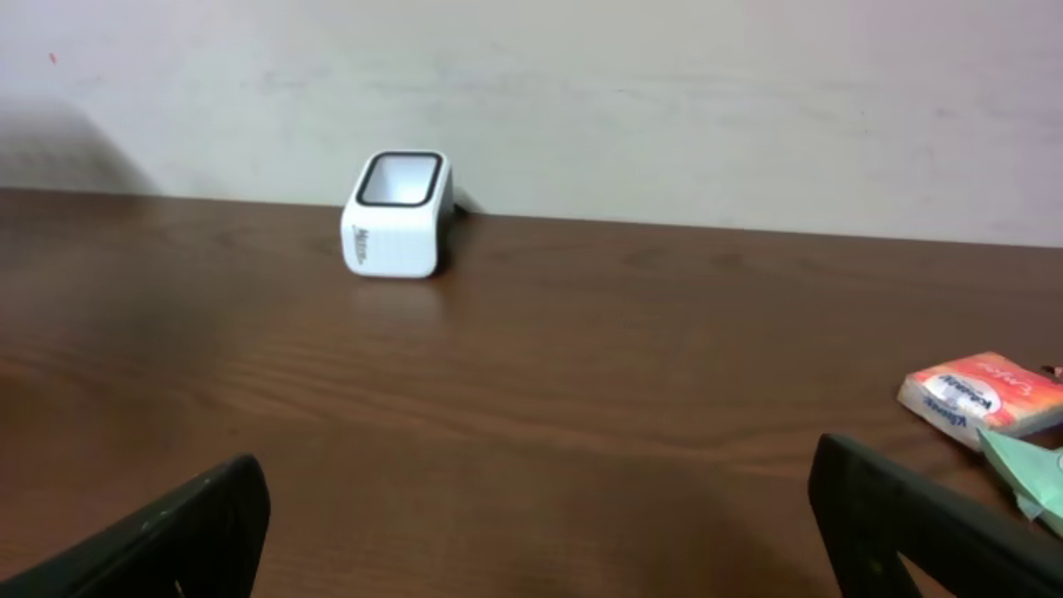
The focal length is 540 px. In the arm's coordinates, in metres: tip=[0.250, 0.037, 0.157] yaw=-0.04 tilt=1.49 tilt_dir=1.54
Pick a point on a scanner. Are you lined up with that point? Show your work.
Scanner: pixel (396, 211)
Where the gripper would land if lowered vertically: below the image
Offset right in the image ≈ -0.122 m
Offset up in the image ≈ 0.390 m
Image right, in the arm's axes = (cos(yaw), sin(yaw)) = (cos(-0.04), sin(-0.04)) = (0.999, -0.040)
Image up, in the arm's axes = (-sin(yaw), cos(yaw)) = (0.040, 0.999)
Move = offset right × image right + offset up × image up = -0.122 × (0.999, -0.040) + 0.390 × (0.040, 0.999) = (-0.106, 0.394) m
Goal = tip + move = (0.250, 0.037) + (-0.106, 0.394) = (0.144, 0.431) m
Length of the move = √((-0.106)² + 0.394²) = 0.408 m
Lined up (within 0.02 m)? 0.408 ≥ 0.02, so no
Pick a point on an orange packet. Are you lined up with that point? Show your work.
Orange packet: pixel (984, 396)
Where the gripper would land if lowered vertically: below the image
Offset right in the image ≈ 0.281 m
Offset up in the image ≈ 0.199 m
Image right, in the arm's axes = (cos(yaw), sin(yaw)) = (cos(-0.04), sin(-0.04)) = (0.999, -0.040)
Image up, in the arm's axes = (-sin(yaw), cos(yaw)) = (0.040, 0.999)
Move = offset right × image right + offset up × image up = 0.281 × (0.999, -0.040) + 0.199 × (0.040, 0.999) = (0.289, 0.188) m
Goal = tip + move = (0.250, 0.037) + (0.289, 0.188) = (0.539, 0.225) m
Length of the move = √(0.289² + 0.188²) = 0.345 m
Lined up (within 0.02 m)? 0.345 ≥ 0.02, so no
